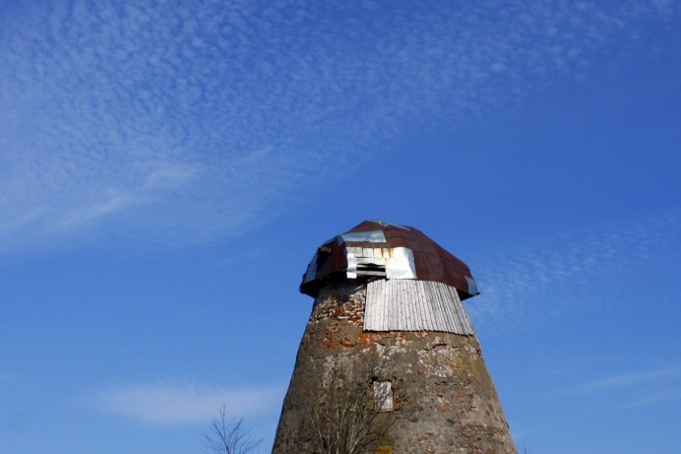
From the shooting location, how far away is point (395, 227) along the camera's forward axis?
29.4 m

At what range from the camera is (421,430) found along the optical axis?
2510 centimetres

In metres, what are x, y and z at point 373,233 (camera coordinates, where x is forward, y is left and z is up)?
(28.67, -1.06, -0.24)

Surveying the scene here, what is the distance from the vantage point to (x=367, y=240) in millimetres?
28377

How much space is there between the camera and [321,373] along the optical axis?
26827mm

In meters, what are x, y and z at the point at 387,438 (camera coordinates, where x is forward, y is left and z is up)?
(25.07, -1.32, -5.99)

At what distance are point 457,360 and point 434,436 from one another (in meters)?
2.74

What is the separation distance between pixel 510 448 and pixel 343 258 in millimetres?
7635

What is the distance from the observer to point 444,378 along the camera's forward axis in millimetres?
26182

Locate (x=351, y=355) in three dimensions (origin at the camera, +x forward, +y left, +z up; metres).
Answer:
(26.62, -0.34, -3.85)

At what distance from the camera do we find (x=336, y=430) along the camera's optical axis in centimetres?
2488

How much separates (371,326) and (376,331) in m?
0.21

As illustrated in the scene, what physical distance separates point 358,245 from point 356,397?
200 inches

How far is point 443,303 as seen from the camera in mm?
27961

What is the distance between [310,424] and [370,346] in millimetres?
2927

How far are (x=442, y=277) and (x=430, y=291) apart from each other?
0.90m

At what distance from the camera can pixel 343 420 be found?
2488cm

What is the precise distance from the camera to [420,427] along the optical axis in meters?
25.1
